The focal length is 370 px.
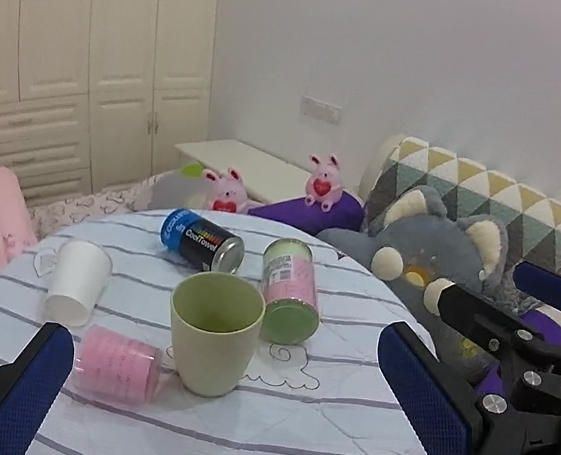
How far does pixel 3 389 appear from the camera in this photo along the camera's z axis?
0.066 m

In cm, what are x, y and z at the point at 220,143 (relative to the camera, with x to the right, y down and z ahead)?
(-33.0, -47.0, 201.0)

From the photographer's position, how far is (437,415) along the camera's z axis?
80 millimetres

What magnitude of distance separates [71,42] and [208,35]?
0.858 metres

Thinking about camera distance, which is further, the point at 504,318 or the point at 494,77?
the point at 494,77

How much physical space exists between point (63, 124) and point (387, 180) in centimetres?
166.9

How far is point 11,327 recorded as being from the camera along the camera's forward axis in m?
0.324

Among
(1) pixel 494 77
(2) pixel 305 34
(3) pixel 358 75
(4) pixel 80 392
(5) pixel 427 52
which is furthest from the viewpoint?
(2) pixel 305 34

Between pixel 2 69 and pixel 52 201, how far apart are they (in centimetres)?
82.6

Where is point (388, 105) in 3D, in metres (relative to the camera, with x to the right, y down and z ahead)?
(0.426, -0.458, 1.325)

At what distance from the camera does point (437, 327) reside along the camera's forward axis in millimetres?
839

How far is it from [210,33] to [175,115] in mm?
575

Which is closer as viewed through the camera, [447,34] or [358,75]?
[447,34]

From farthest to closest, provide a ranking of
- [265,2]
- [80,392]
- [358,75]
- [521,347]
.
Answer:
[265,2]
[358,75]
[80,392]
[521,347]

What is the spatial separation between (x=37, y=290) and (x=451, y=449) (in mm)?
472

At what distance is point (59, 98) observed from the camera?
1.631 m

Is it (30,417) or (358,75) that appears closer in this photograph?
(30,417)

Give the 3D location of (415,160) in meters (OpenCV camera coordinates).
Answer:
(0.441, -0.212, 1.127)

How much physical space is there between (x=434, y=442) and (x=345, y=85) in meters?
1.546

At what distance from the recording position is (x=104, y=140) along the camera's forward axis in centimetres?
191.9

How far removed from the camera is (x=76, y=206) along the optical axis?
148.2cm

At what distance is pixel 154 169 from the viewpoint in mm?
2209

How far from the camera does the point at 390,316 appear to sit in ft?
1.529
